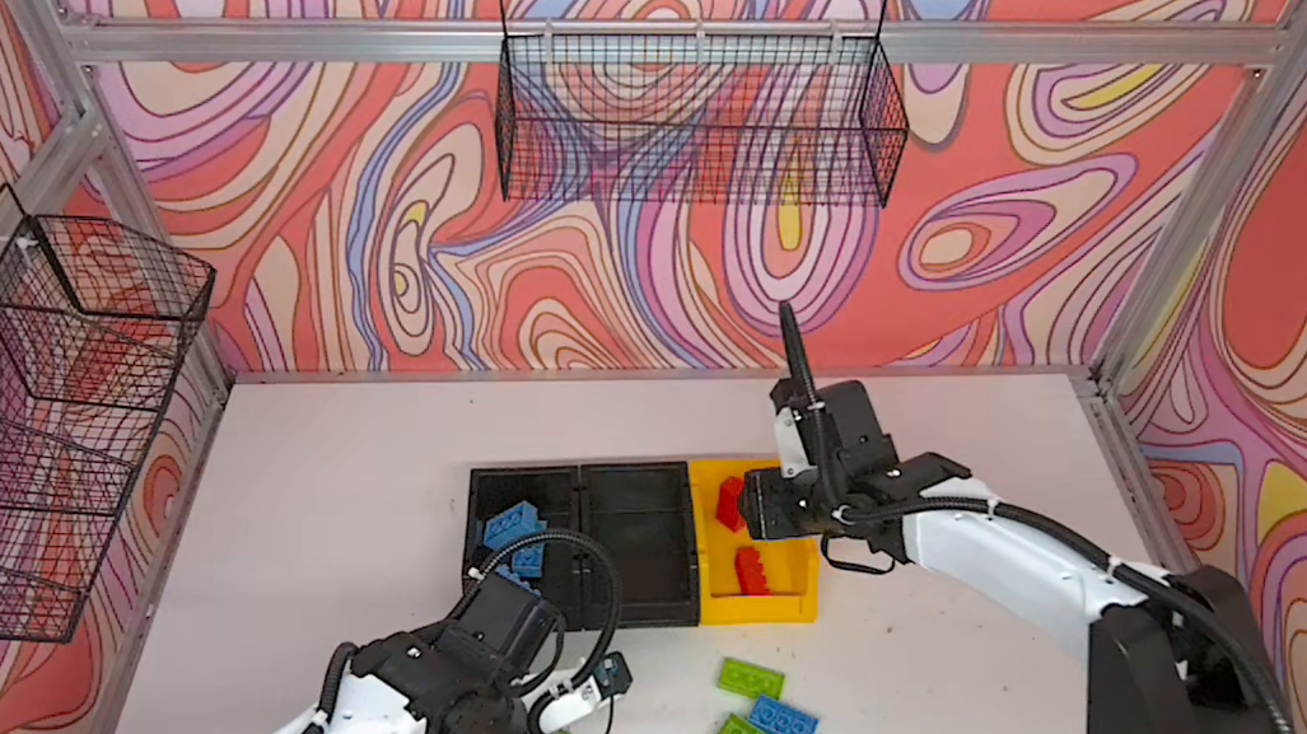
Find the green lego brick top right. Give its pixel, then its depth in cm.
(765, 685), 94.8 cm
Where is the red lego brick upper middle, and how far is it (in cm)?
(750, 570), 101.6 cm
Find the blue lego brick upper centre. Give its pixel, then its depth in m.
(798, 728), 0.908 m
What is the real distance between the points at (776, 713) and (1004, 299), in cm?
64.3
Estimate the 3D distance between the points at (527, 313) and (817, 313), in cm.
37.9
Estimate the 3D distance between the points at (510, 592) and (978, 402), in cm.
84.6
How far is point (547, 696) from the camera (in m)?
0.736
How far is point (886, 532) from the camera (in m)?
0.703
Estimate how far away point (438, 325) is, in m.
1.222
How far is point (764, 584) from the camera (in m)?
1.028
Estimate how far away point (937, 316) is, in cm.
122.9
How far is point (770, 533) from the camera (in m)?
0.860
